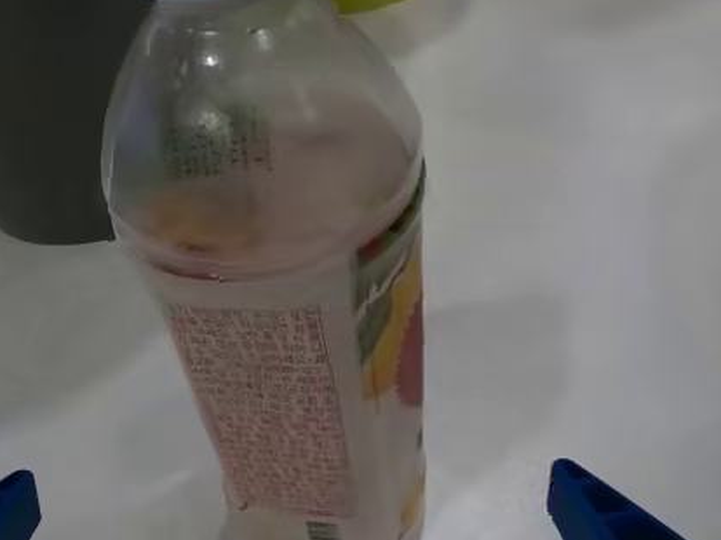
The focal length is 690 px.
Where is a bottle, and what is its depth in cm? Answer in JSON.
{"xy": [272, 187], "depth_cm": 11.9}
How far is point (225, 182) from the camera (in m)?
0.118
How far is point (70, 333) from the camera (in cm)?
32.3
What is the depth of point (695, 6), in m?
0.460
